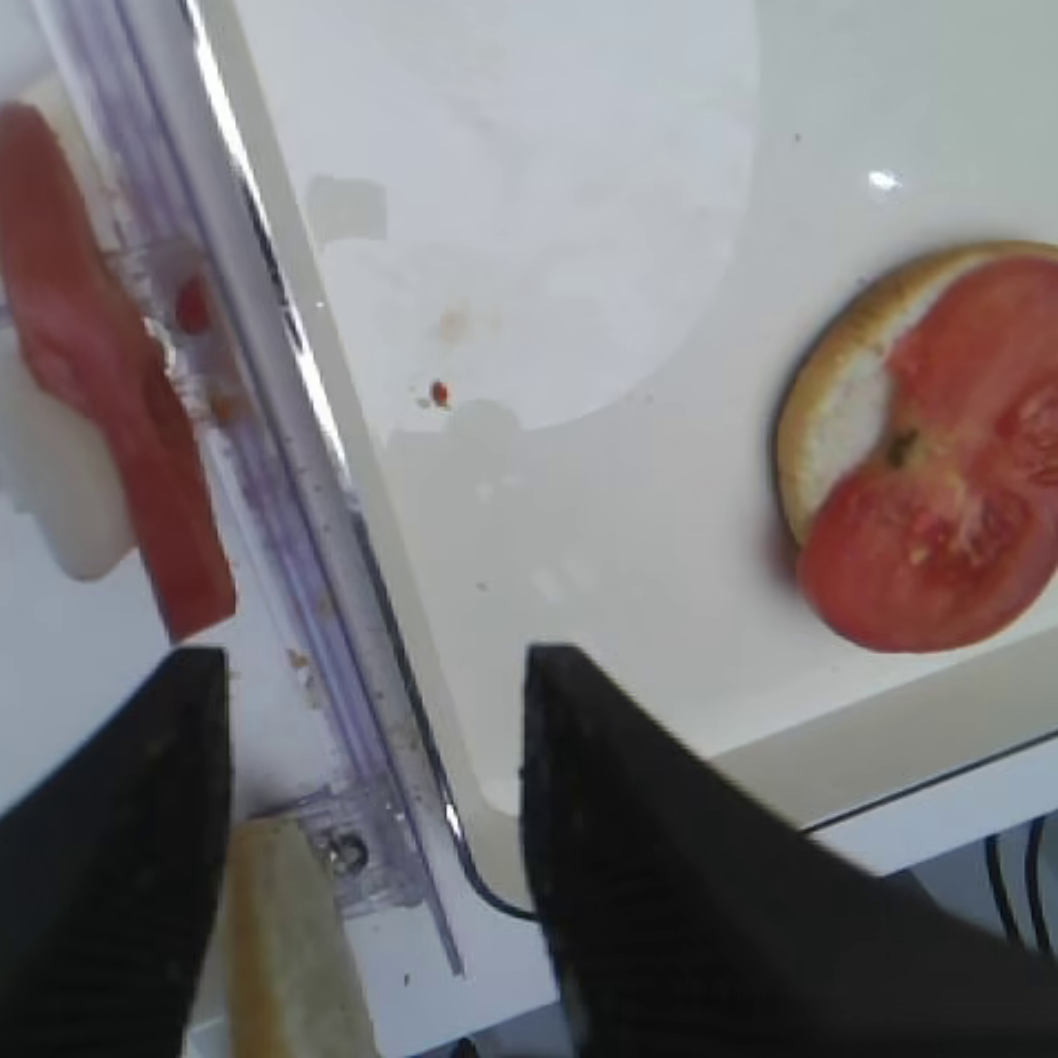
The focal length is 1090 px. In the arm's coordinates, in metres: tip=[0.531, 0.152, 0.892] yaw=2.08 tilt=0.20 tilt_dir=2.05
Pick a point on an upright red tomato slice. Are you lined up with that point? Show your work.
Upright red tomato slice: at (167, 485)
Going straight down, the gripper lands at: (264, 408)
Gap right in the image ≈ -0.021 m
Gap up in the image ≈ 0.008 m (measured in the arm's xy plane; from this camera angle, the point appears below the landing spot)
Image right, in the arm's axes = (cos(yaw), sin(yaw)) = (cos(2.08), sin(2.08)) = (-0.487, 0.873)
Image up, in the arm's axes = (-sin(yaw), cos(yaw)) = (-0.873, -0.487)
Move = gap right × image right + gap up × image up = -0.021 × (-0.487, 0.873) + 0.008 × (-0.873, -0.487) = (0.003, -0.022) m
Target = tip + move = (0.531, 0.152) + (0.003, -0.022) = (0.534, 0.130) m
Length of the move = √(0.003² + (-0.022)²) = 0.022 m
Lined up (within 0.02 m)? 0.022 ≥ 0.02, so no
